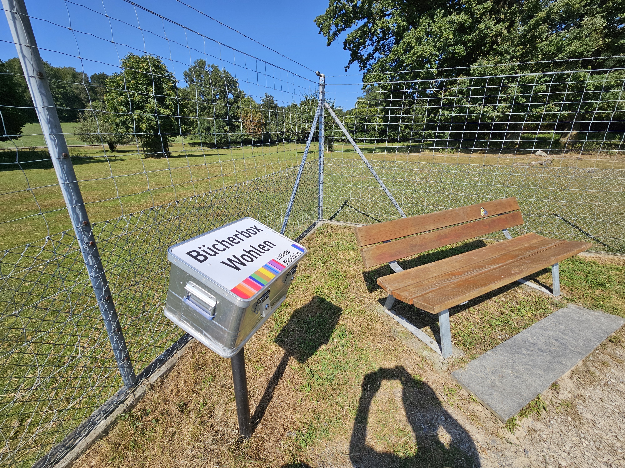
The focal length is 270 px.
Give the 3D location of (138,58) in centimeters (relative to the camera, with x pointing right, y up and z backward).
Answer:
(-131, 133, -201)

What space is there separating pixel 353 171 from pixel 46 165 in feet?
48.2

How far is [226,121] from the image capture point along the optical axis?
2.39 m

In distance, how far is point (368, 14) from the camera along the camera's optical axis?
17.0 meters

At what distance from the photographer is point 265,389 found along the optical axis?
1.93 meters

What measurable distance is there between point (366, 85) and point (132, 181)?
36.6ft

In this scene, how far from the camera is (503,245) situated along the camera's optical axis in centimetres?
293

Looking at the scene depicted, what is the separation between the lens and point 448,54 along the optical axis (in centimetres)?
1567

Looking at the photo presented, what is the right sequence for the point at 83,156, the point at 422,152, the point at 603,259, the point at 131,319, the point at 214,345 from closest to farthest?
the point at 214,345, the point at 83,156, the point at 131,319, the point at 603,259, the point at 422,152

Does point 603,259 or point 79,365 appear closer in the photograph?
point 79,365

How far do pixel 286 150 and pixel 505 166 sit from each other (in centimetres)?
508

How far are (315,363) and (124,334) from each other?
1.72 meters

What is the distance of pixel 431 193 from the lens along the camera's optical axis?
21.2 ft

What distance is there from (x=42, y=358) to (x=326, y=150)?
16.3ft

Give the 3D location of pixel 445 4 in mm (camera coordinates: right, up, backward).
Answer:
(7992, 13825, -15992)

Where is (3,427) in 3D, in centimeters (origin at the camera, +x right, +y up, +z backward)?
(-189, -118, -162)

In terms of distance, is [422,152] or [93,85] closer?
[93,85]

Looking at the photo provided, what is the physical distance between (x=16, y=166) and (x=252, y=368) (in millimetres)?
20807

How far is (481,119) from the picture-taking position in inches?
676

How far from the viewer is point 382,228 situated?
254cm

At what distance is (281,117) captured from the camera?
3867 millimetres

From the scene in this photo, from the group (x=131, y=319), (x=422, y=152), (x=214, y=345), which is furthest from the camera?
(x=422, y=152)

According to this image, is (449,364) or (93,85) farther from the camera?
(449,364)
